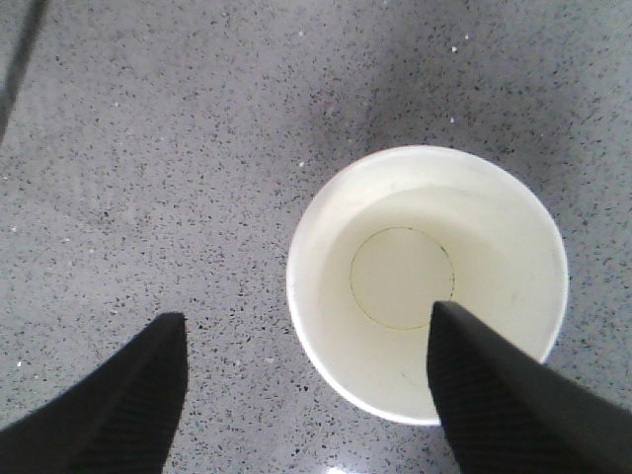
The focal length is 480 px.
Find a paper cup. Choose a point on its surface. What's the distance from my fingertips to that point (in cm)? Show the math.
Where the fingertips would meet: pixel (305, 338), depth ≈ 12.0 cm
Paper cup: pixel (360, 288), depth ≈ 28.3 cm
Ahead = object depth - fingertip depth = 28.3 - 12.0 = 16.3 cm
Right of the fingertips ≈ 3.3 cm
Down from the fingertips ≈ 1.1 cm
Distance = √(ahead² + right² + down²) = √(16.3² + 3.3² + 1.1²) = 16.7 cm
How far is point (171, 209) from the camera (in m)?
0.31
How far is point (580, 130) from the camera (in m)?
0.28
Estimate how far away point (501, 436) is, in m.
0.08
